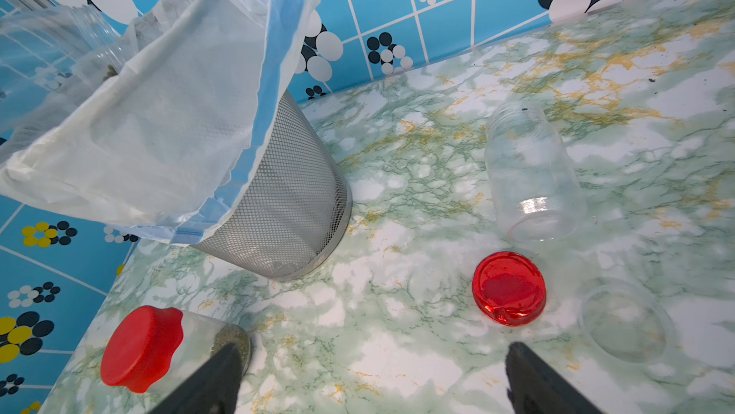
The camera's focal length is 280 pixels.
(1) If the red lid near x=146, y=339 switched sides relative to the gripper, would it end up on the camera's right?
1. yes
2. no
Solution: 1
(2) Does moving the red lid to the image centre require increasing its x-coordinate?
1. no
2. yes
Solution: 2
